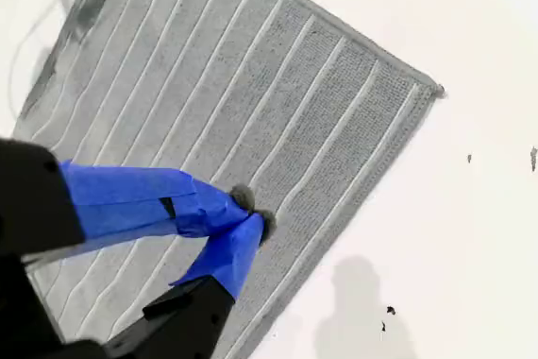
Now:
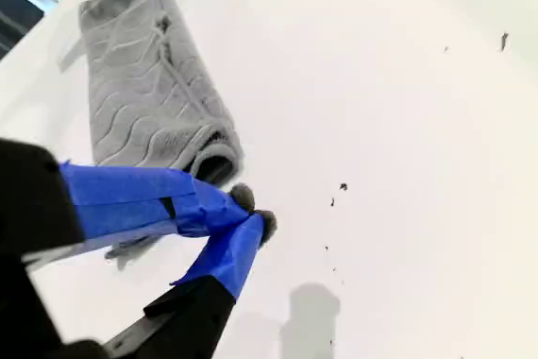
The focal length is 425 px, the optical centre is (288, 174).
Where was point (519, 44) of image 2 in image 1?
out of view
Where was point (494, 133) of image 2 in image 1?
[534, 266]
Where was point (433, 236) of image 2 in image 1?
out of view
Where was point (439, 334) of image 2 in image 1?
out of view
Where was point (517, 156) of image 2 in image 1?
out of view
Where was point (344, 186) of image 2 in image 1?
[389, 306]
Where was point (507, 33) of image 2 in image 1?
[535, 149]
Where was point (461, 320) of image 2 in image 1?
out of view
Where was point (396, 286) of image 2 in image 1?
out of view
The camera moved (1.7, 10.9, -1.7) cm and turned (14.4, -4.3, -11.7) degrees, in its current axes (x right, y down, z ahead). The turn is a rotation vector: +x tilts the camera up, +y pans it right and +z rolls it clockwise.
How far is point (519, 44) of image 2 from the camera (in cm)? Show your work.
In image 1: out of view, so can't triangulate
Depth ≈ 16.7 cm
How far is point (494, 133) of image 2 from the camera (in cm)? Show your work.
In image 1: (534, 266)
Lens distortion: small
Corrected for the turn = (534, 266) rotated by (-14.4, 4.3, 11.7) degrees = (570, 457)
Shift in y = 457 − 133 = 324 px
Pixels from centre = 457 − 174 = 283 px
Depth = (focal length × move down − pixels from centre × move ahead) ÷ shift = (425 × 10.9 − 283 × (-1.7)) ÷ 324 = (4632.5 − (-481.1)) ÷ 324 = 5113.6 ÷ 324 = 15.8 cm
